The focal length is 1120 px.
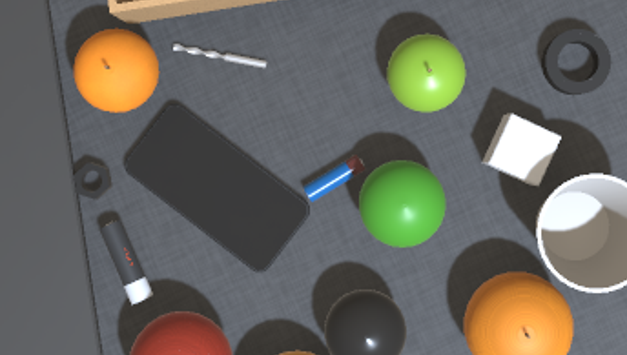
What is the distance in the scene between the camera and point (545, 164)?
85.4 cm

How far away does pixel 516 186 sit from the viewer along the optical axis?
896 mm

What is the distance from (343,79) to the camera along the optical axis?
897 millimetres

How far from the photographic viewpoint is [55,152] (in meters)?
0.892

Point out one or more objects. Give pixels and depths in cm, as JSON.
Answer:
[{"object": "ball", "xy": [365, 332], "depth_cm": 83.9}, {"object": "phone", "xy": [217, 188], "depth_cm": 89.4}, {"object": "battery", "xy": [334, 177], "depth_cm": 88.5}]

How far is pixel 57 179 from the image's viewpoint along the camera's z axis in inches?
35.15
